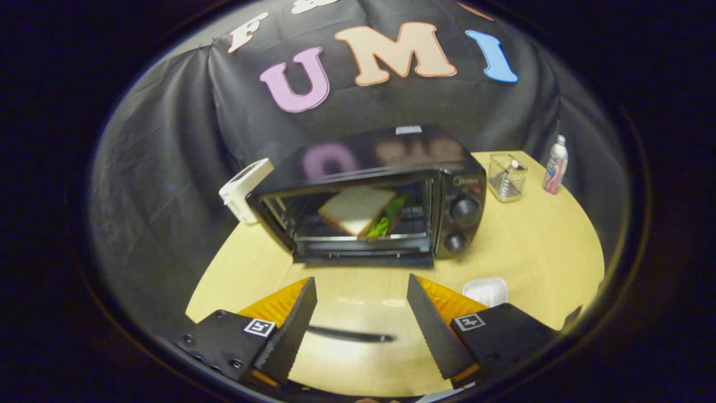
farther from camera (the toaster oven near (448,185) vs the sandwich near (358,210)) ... sandwich
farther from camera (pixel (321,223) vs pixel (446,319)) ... pixel (321,223)
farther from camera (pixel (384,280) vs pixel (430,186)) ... pixel (384,280)
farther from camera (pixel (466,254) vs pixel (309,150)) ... pixel (309,150)
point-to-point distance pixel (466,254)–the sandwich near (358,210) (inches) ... 9
